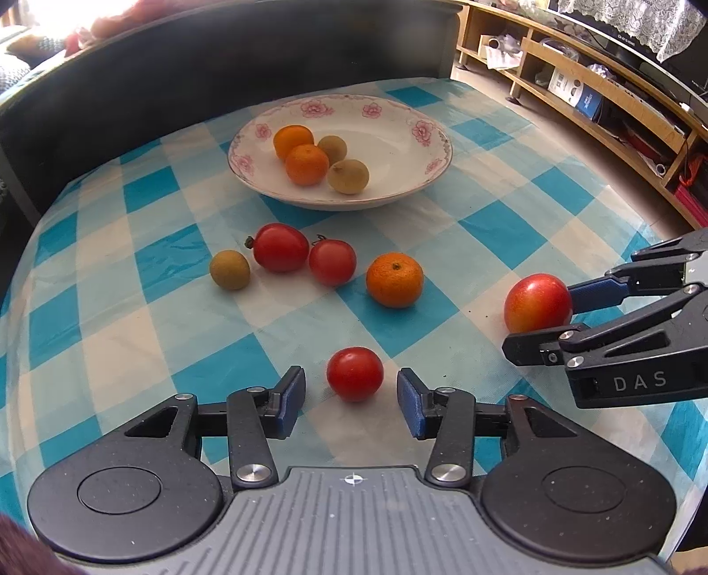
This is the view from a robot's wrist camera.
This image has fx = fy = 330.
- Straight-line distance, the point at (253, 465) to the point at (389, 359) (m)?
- Close to 0.121 meters.
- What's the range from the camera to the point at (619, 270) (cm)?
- Its depth is about 14.3 centimeters.
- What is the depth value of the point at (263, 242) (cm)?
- That's 19.3 centimeters.
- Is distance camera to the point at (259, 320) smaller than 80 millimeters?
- No.
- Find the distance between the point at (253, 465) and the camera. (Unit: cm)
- About 6.5 centimeters from the camera.
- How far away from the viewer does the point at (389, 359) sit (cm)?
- Roughly 17.8 centimeters from the viewpoint.
